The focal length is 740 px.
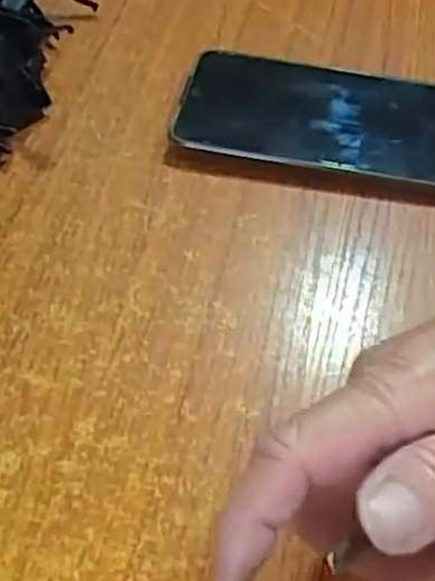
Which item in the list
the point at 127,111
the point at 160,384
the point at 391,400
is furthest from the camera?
the point at 127,111

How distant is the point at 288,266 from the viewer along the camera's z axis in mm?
341

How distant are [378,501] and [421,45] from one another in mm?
313

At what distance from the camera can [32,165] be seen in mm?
377

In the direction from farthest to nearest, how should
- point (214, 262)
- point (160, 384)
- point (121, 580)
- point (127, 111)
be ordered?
point (127, 111)
point (214, 262)
point (160, 384)
point (121, 580)

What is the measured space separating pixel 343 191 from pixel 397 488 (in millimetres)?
204

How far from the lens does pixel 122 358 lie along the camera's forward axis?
315mm

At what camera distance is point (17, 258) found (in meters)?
0.344

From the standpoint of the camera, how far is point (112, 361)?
31.4 centimetres

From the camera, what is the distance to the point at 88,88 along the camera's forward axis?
0.406 meters

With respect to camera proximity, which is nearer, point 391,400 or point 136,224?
point 391,400

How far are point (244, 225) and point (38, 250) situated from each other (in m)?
0.096

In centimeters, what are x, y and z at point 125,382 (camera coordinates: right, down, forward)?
(-3.7, 3.7, 30.8)

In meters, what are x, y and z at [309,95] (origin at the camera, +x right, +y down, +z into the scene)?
(0.050, -0.105, 0.388)

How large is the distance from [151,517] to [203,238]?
0.129m

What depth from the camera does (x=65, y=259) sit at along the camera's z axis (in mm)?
342

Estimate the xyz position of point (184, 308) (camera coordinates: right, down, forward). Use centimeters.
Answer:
(-1.4, 0.8, 32.9)

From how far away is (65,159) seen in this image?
0.379 metres

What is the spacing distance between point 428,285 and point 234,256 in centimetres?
9.1

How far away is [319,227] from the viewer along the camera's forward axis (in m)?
0.354

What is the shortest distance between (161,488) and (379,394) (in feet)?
0.382

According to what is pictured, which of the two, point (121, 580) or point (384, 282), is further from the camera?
point (384, 282)
